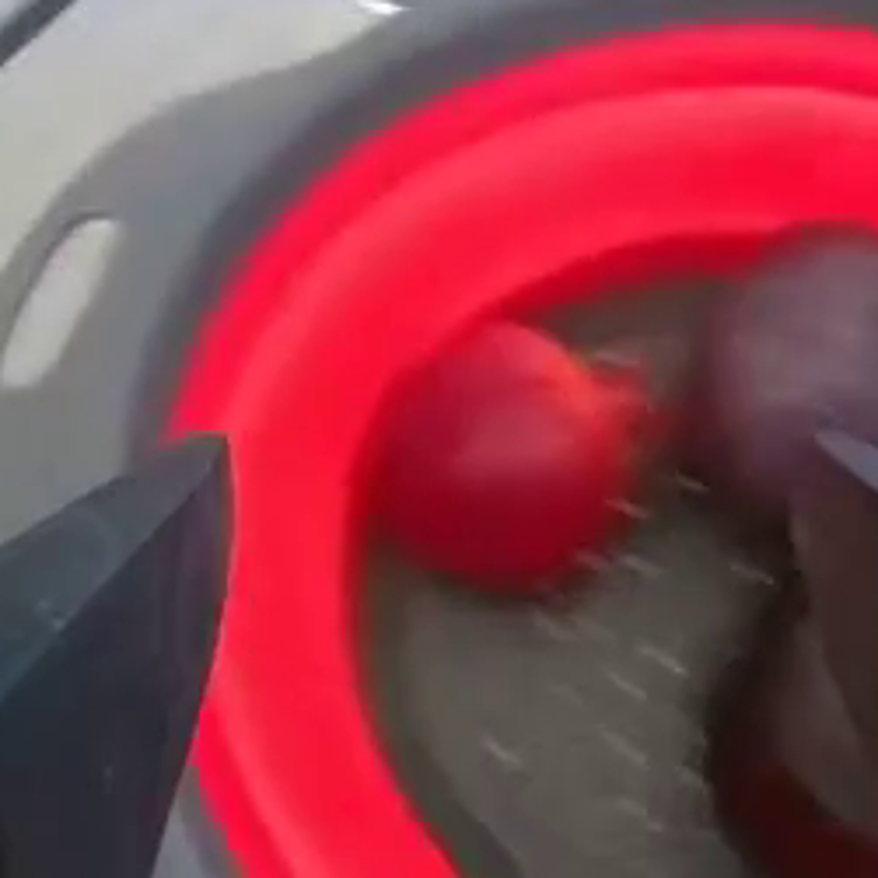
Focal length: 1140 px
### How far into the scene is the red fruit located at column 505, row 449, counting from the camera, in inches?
8

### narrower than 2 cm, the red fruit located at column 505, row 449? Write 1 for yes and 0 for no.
0

